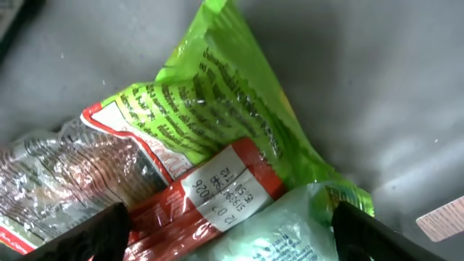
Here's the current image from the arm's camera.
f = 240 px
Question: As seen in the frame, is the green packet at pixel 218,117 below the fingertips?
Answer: no

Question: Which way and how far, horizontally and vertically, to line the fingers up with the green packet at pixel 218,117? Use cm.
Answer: 0.4 centimetres left; 4.3 centimetres up

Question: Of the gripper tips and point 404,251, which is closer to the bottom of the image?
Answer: point 404,251

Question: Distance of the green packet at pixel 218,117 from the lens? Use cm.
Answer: 7.4 centimetres

